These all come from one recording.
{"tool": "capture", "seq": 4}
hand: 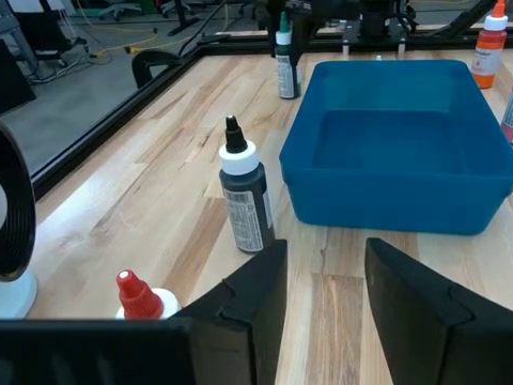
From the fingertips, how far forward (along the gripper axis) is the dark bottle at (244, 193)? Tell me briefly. About 0.147 m along the axis.
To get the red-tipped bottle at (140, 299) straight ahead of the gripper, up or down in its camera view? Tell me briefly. Down, toward the red-tipped bottle at (140, 299).
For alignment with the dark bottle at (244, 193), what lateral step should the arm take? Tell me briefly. Probably 0.050 m left.
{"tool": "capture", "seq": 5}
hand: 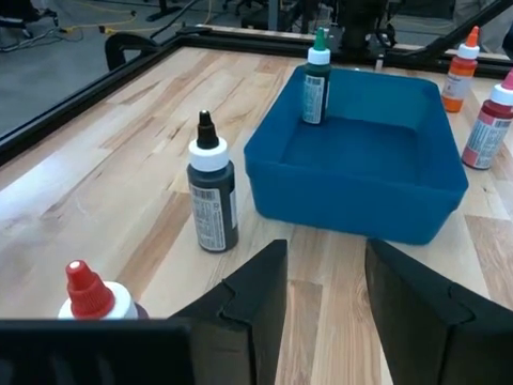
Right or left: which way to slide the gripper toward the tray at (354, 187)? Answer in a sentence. The answer is right.
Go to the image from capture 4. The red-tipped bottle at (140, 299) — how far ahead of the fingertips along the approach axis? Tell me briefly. 0.017 m ahead.
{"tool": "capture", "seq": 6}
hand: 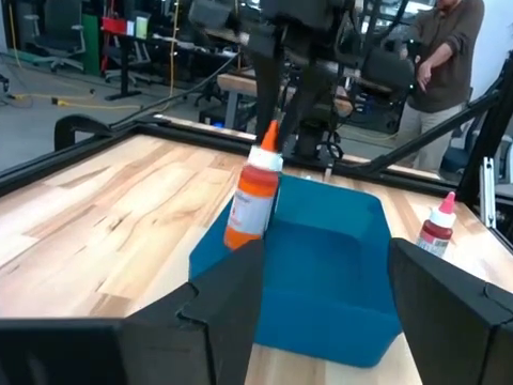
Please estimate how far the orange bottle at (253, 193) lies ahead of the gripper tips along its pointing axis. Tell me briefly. About 0.191 m, forward only.
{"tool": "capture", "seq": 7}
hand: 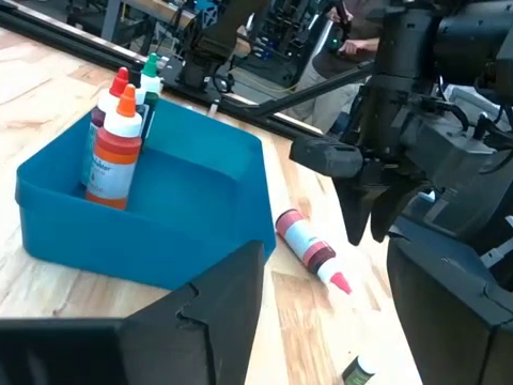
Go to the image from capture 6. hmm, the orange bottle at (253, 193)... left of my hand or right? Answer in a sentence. That's left.
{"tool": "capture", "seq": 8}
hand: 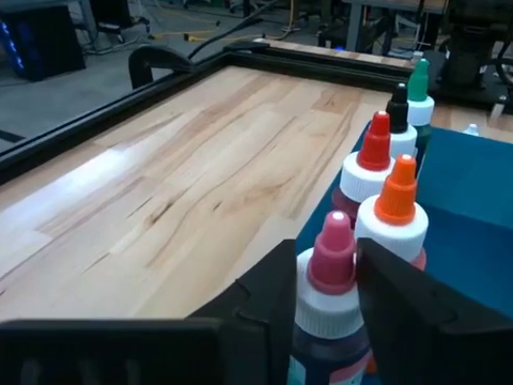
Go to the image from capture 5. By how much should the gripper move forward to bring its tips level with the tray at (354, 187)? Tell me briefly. 0.166 m.
